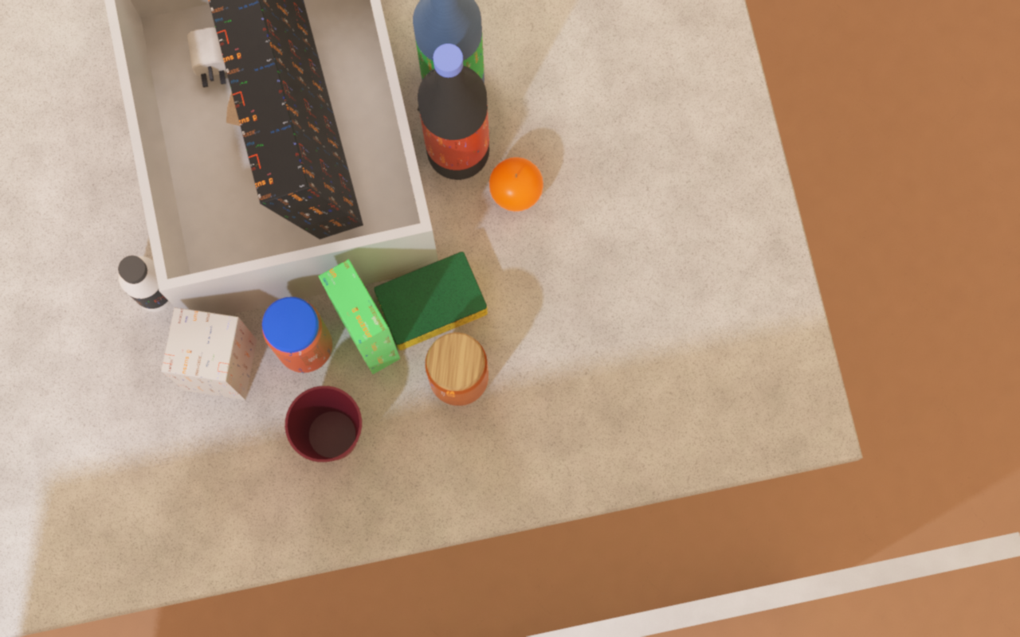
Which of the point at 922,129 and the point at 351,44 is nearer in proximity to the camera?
the point at 351,44

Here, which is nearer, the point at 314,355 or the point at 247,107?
the point at 247,107

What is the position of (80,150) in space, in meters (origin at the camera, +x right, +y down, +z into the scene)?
(-0.518, -0.202, 1.912)

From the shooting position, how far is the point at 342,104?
192.1 centimetres

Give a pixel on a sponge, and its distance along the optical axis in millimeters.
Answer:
[431,300], 1831 millimeters

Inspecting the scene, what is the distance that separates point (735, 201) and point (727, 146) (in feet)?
0.231

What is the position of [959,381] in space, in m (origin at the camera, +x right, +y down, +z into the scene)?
(0.723, 0.102, 2.548)

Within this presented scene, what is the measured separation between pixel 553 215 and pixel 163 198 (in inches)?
17.91

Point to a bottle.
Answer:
[454, 115]

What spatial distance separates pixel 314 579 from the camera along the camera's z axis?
2485 millimetres

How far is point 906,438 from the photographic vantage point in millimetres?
2529

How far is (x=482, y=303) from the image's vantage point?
6.004 ft

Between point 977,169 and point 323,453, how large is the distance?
1.327 meters

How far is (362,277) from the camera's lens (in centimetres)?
184.1

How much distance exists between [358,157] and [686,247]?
16.02 inches

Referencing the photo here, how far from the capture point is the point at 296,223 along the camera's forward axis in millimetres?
1735

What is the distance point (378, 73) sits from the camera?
75.94 inches

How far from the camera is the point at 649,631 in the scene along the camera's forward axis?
1362 millimetres

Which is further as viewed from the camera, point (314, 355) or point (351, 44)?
point (351, 44)
